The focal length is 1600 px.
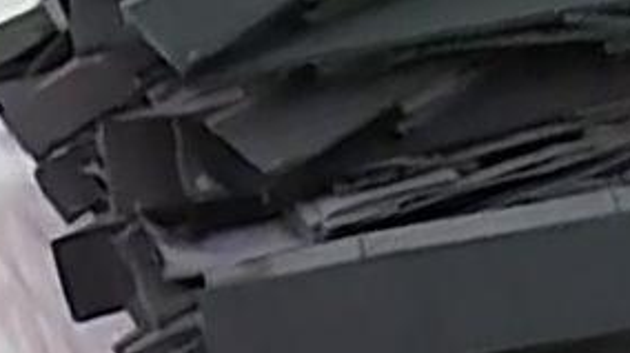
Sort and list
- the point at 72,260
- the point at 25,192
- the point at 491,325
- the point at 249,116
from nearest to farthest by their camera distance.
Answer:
the point at 491,325, the point at 249,116, the point at 72,260, the point at 25,192

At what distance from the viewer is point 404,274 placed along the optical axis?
0.508 m

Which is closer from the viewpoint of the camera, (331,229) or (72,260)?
(331,229)

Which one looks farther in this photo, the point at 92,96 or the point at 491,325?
the point at 92,96

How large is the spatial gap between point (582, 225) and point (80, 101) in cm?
24.1

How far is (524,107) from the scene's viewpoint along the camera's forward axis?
21.39 inches

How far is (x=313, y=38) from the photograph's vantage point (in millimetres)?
549

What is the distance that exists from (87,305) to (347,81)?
154mm

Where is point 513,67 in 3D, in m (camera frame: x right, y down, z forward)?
(0.067, -0.037, 0.544)

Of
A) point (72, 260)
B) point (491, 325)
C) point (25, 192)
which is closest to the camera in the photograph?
point (491, 325)

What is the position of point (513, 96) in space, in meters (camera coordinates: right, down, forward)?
(0.067, -0.027, 0.544)

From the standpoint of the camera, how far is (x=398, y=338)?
0.500 meters

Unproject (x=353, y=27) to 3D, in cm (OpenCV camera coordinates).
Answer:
(1.3, -5.1, 55.4)

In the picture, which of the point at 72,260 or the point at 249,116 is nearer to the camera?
the point at 249,116

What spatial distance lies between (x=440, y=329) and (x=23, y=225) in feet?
0.919

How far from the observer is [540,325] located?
0.495 metres

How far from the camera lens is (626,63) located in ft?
1.776

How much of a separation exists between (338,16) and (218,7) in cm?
4.2

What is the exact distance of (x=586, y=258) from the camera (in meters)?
0.498

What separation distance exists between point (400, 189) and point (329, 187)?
25 mm

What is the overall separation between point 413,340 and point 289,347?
0.039 meters

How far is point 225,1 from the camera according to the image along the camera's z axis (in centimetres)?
56.0

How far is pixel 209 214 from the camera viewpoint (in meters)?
0.557
